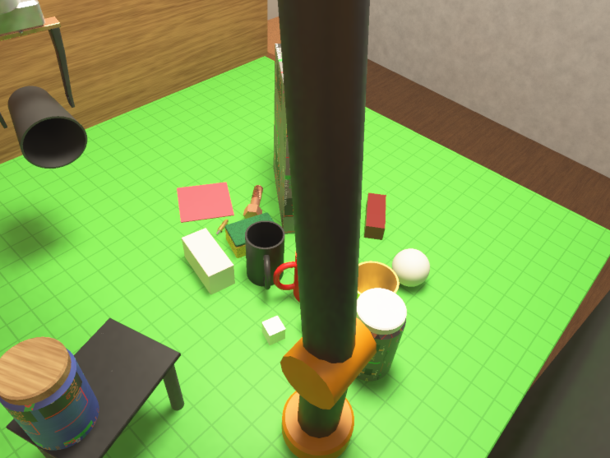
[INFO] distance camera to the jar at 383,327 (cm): 63.5
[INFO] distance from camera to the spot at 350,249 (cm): 40.9
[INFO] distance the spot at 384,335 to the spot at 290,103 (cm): 40.8
